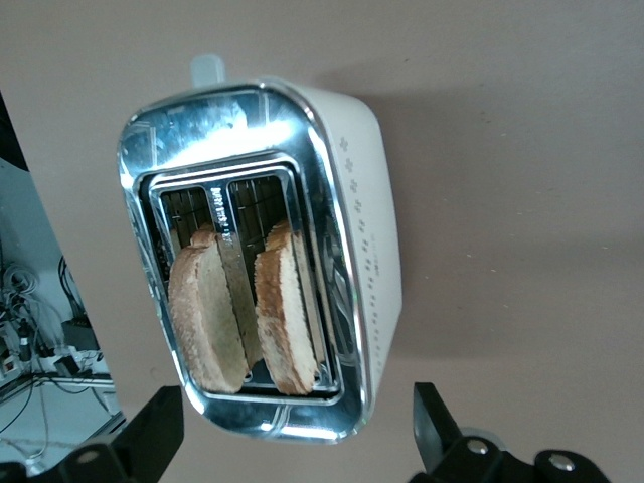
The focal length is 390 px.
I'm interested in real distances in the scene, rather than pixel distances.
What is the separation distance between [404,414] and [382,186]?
28.7 centimetres

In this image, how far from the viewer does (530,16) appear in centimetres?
31.3

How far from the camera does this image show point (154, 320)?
531mm

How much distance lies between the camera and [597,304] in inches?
14.20

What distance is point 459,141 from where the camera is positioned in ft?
1.165

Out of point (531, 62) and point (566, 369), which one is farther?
point (566, 369)

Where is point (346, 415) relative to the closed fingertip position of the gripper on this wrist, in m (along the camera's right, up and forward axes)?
(0.025, -0.051, 0.096)

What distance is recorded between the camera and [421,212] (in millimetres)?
384

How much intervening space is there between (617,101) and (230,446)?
608mm

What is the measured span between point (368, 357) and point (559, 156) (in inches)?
9.64

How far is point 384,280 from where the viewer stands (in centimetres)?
30.0

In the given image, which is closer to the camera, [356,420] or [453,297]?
[356,420]

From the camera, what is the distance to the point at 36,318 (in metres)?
1.615

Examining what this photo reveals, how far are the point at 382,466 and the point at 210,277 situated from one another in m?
0.396

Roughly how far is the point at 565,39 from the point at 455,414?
15.03 inches

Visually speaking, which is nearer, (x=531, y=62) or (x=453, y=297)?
(x=531, y=62)

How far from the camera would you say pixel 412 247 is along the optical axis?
0.397 m

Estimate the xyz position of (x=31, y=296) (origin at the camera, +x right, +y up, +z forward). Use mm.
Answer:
(-1202, -208, 1582)

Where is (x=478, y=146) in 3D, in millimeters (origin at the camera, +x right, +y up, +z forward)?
(139, 90, 352)

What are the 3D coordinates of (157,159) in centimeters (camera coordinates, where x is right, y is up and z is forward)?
(-10.4, 5.3, 24.0)

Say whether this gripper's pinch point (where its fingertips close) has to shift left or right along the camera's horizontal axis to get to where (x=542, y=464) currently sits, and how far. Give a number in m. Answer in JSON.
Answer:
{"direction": "right", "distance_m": 0.065}

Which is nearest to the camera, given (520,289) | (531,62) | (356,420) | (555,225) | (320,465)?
(356,420)

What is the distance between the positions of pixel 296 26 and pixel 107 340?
49.9 centimetres

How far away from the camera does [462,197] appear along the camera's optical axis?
1.210 ft

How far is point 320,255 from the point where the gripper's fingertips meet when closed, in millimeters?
87

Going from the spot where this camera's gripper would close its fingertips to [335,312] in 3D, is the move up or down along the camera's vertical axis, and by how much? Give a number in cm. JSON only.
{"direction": "up", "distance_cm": 2.1}

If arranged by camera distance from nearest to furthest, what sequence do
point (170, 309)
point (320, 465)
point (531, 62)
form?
point (170, 309) < point (531, 62) < point (320, 465)
